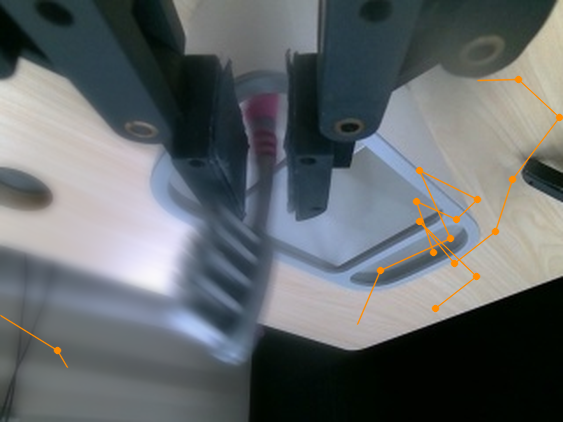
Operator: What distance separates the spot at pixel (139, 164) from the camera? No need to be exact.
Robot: The camera is 28 cm from the spot at pixel (139, 164).
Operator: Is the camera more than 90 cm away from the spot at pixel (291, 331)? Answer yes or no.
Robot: no
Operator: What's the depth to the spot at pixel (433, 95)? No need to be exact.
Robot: Looks like 25 cm.
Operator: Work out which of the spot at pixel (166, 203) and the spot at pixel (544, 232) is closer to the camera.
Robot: I'd say the spot at pixel (166, 203).
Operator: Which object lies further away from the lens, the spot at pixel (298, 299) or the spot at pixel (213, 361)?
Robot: The spot at pixel (213, 361) is farther.
